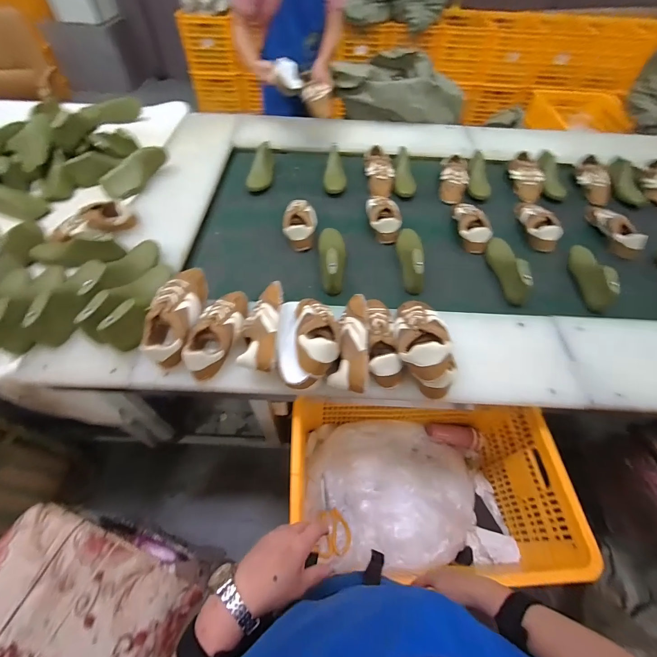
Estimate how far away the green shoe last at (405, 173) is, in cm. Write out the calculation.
Edges: (404, 147), (404, 199)
Physical span parallel to the image plane ≈ 19.7 cm
Span in pixels = 199 - 147 = 52 px
Focal length ≈ 320 px
Distance = focal length · physical span / span in pixels = 320 · 19.7 / 52 = 121.2 cm
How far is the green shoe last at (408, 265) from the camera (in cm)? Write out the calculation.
Edges: (405, 228), (419, 294)
Physical span parallel to the image plane ≈ 20.2 cm
Span in pixels = √((419 - 405)² + (294 - 228)²) = 67 px
Distance = focal length · physical span / span in pixels = 320 · 20.2 / 67 = 96.5 cm
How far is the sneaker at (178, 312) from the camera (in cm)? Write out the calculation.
Edges: (197, 268), (154, 362)
Physical span parallel to the image plane ≈ 23.9 cm
Span in pixels = √((197 - 154)² + (362 - 268)²) = 103 px
Distance = focal length · physical span / span in pixels = 320 · 23.9 / 103 = 74.3 cm
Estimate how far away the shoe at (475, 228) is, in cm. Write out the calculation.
Edges: (464, 203), (481, 254)
Physical span parallel to the image plane ≈ 18.0 cm
Span in pixels = √((481 - 464)² + (254 - 203)²) = 54 px
Distance = focal length · physical span / span in pixels = 320 · 18.0 / 54 = 106.7 cm
